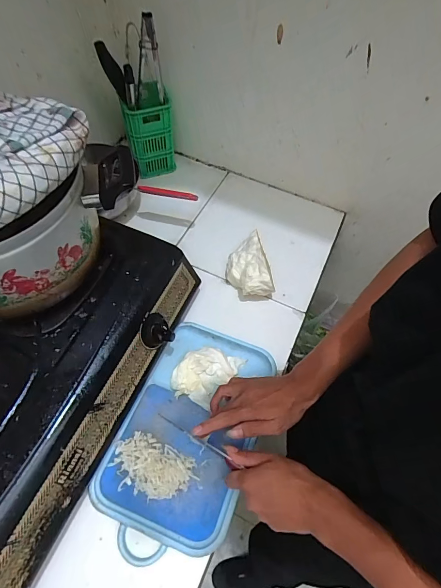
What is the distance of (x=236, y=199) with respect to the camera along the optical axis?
83.9cm

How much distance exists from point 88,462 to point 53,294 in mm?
229

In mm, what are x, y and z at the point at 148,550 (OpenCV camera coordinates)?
(-97, 345, 465)

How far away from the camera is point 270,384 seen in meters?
0.51

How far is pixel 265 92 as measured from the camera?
761 millimetres

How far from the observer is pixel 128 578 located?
1.461 feet

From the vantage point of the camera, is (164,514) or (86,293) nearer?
(164,514)

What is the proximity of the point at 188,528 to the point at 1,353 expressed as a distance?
0.34 m

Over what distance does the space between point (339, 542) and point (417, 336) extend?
227 millimetres

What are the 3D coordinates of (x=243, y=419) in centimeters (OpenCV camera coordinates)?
(3.1, 17.4, 47.8)

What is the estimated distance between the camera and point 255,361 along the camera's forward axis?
23.79 inches

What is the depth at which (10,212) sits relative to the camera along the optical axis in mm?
312

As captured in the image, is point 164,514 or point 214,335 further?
point 214,335

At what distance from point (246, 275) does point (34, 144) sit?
0.40 meters

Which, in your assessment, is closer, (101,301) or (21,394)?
(21,394)

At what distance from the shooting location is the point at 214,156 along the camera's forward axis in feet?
2.88

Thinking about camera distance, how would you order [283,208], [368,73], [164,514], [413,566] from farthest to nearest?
[283,208], [368,73], [164,514], [413,566]

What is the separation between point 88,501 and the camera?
488 millimetres

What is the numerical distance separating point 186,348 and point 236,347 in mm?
88

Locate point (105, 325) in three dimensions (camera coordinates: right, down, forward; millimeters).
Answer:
(-167, 46, 502)

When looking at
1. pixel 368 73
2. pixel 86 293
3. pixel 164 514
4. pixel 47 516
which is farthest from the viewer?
pixel 368 73

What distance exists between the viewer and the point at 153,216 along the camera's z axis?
77.8cm

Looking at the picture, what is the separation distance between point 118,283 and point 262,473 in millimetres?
338
